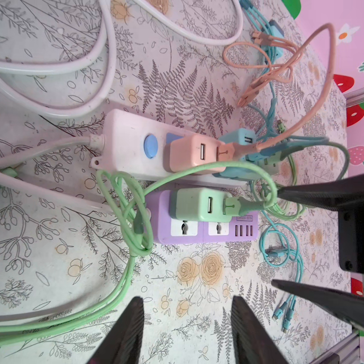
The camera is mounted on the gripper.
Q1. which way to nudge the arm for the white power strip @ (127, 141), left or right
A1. left

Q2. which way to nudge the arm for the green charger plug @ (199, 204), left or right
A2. right

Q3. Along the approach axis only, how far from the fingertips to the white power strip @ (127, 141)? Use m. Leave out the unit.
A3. 0.111

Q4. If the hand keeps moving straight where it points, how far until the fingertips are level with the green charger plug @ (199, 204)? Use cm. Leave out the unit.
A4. 7.8

